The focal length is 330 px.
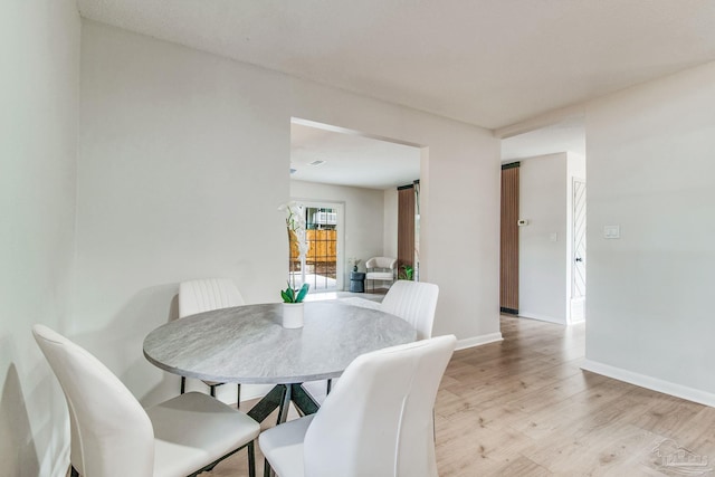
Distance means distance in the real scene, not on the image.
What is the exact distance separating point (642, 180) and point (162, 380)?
394 cm

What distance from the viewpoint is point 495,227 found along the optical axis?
3885 millimetres

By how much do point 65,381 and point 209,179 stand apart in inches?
65.0

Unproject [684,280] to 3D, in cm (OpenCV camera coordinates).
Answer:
(248, 32, 249)

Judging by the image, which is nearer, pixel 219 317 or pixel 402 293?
pixel 219 317

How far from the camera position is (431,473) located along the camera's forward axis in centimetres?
99

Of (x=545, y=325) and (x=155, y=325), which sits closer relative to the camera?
(x=155, y=325)

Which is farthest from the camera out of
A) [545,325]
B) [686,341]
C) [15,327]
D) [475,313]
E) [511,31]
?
[545,325]

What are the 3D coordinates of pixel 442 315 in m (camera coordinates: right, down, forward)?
(0.90, 0.82, 3.47)

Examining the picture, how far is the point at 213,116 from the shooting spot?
7.61 ft

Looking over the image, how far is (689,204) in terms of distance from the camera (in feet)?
8.11

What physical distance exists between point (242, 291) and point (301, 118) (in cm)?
143

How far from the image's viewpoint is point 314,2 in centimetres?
182

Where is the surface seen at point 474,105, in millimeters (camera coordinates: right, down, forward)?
(1136, -1294, 3189)

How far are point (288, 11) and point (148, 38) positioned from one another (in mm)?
987

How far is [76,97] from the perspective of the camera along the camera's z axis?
188 cm

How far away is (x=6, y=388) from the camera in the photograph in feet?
3.35

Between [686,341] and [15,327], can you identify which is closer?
[15,327]

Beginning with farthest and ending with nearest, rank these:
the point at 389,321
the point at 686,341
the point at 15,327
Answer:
the point at 686,341, the point at 389,321, the point at 15,327

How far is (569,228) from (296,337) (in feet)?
15.3

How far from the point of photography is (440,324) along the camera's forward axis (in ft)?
11.3

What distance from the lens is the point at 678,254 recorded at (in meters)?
2.52

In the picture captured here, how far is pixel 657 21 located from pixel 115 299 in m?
3.66
